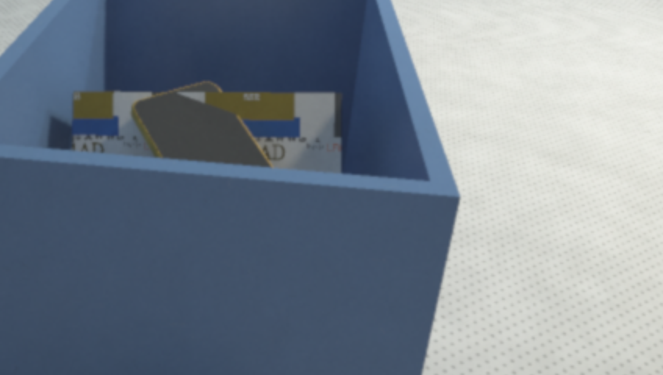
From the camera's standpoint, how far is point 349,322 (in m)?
0.413

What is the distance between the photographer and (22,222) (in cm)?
37.6

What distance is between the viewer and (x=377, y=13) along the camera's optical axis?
62.3cm

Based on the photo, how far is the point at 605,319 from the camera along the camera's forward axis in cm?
67.9

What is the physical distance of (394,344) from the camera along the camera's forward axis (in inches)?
16.59

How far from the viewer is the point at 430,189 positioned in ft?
1.244

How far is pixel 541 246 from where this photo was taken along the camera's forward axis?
761 millimetres

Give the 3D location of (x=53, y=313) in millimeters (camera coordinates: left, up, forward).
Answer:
(146, -67, 406)

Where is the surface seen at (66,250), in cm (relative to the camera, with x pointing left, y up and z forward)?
(13.3, -3.2, 38.6)

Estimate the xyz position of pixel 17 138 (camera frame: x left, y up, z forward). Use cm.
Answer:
(19.7, 3.0, 47.5)

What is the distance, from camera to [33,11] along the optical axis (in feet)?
3.815

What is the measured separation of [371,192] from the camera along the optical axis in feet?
1.228
